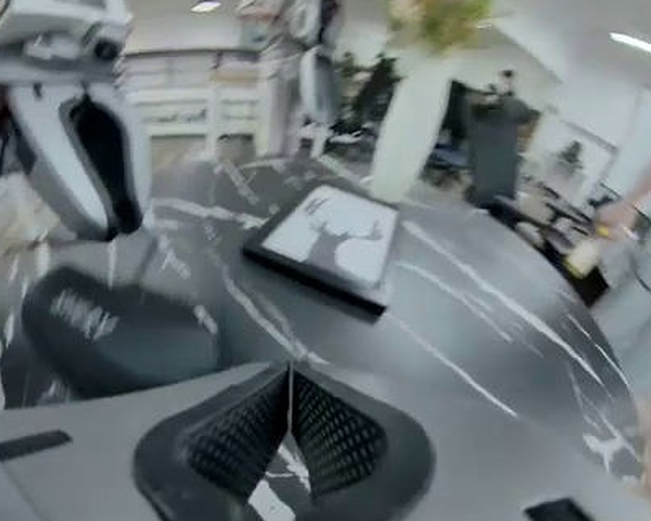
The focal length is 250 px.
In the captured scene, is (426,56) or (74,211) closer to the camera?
(74,211)

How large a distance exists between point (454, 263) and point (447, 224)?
0.106m

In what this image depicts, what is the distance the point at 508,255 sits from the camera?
14.11 inches

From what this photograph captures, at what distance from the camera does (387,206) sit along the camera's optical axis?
1.214 feet

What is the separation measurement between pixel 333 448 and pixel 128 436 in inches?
5.40

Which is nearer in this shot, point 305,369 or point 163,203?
point 305,369

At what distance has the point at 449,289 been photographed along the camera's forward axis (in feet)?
0.897

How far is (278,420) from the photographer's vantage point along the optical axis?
0.318 feet

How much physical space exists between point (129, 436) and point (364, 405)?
6.05 inches

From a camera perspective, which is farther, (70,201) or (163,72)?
(163,72)

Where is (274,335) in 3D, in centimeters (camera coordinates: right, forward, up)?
(-4.0, 19.1, -6.1)

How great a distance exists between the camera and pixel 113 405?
118 millimetres

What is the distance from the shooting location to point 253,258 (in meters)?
0.243

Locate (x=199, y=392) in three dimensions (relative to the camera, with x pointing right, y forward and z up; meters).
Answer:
(-0.084, 0.145, -0.093)

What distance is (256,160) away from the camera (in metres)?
0.438

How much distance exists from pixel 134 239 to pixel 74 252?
0.074 meters

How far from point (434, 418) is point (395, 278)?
14.5cm

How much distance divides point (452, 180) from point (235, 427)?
9.796ft

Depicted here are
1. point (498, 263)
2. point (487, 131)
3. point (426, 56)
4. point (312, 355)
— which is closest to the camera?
point (312, 355)

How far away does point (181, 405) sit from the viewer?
13.5cm

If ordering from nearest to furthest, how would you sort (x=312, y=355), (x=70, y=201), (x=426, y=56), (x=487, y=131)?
(x=70, y=201)
(x=312, y=355)
(x=426, y=56)
(x=487, y=131)

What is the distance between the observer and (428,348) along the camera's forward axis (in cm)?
21.0

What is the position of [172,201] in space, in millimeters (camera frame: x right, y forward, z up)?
(-211, 294, 80)
